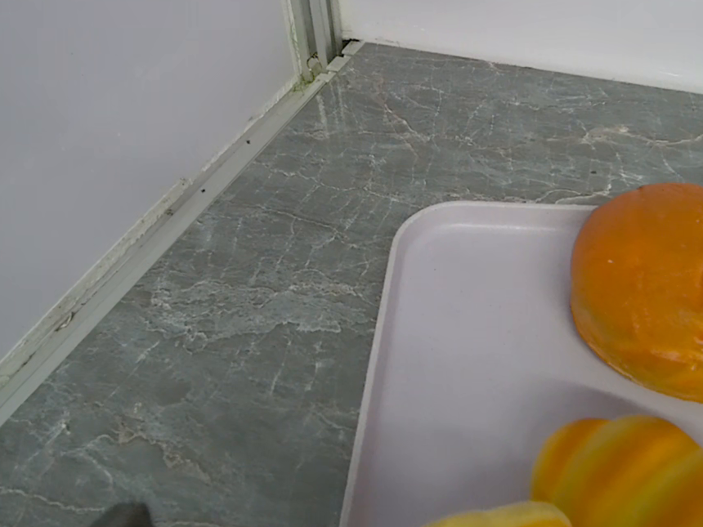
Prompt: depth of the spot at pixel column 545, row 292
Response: 252 mm

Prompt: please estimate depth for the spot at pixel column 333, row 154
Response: 351 mm

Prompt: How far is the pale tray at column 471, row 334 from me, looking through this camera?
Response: 241 mm

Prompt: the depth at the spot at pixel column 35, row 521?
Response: 219 mm

